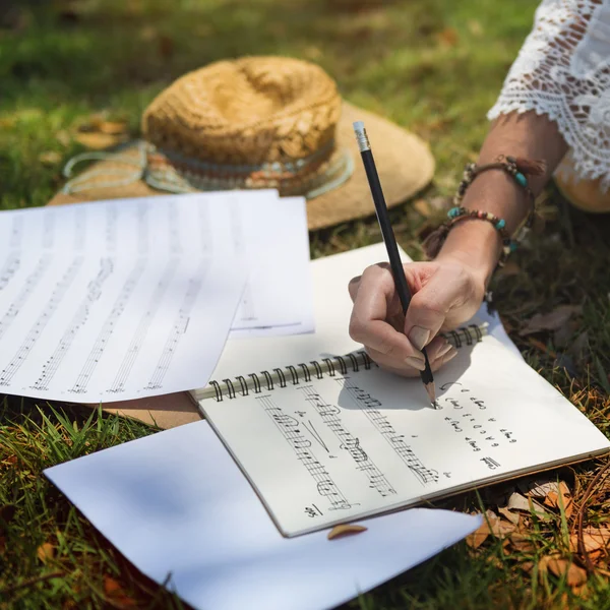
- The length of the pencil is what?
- A ruler laid along the pencil would read about 182 mm.
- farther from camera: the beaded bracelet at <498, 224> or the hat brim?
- Of the beaded bracelet at <498, 224> and the hat brim, the more distant from the viewpoint is the hat brim.
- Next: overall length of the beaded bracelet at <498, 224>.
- Judging from the image, the beaded bracelet at <498, 224> is about 104 mm long.
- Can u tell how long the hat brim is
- Along its longest axis, the hat brim measures 335 mm.
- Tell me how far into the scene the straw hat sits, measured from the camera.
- The distance between the lens and the straw hat is 958 mm.
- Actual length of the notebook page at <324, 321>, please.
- Lengthwise, the notebook page at <324, 321> comes in at around 188 mm.
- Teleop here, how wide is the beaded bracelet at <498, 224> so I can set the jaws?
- The width of the beaded bracelet at <498, 224> is 63 mm.
